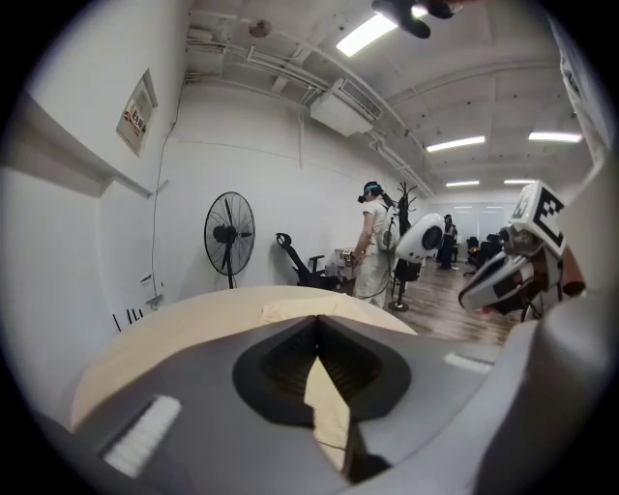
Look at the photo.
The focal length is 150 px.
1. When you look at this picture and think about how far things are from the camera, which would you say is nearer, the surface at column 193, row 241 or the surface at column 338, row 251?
the surface at column 193, row 241
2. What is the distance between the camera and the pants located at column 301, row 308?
roughly 0.55 m
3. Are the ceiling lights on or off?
The ceiling lights are on.
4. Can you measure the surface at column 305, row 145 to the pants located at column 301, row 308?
roughly 2.35 m
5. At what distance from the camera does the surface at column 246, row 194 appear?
roughly 1.61 m
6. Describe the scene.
A gripper reaches over a rounded, light-coloured table in a room with white walls. A large fan, a chair and a person wearing a headset are beyond the table, with more chairs and another person further back. Long lights and pipes run along the ceiling.
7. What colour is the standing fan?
The standing fan is black.
